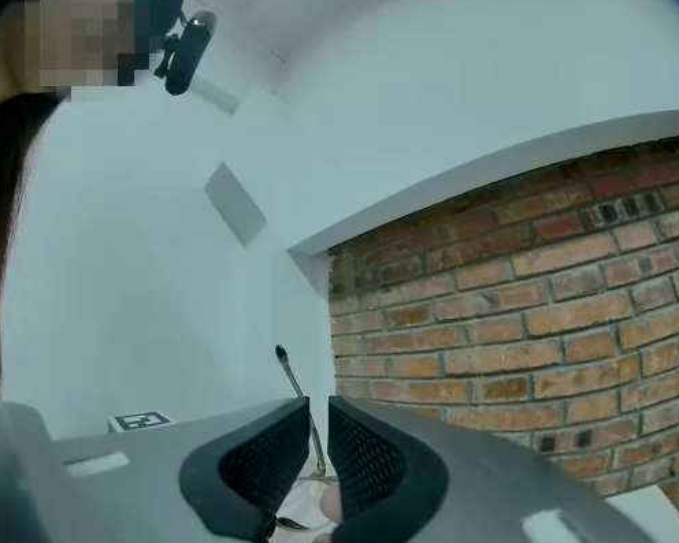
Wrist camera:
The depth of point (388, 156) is seventeen inches.
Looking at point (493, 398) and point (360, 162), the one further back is point (360, 162).
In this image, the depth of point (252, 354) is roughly twenty inches.
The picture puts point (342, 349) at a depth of twenty-three inches.
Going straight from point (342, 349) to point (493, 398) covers sixteen inches.
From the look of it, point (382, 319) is twenty-one inches from the camera.
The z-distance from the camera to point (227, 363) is nineteen inches.
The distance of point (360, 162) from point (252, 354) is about twenty-two inches.
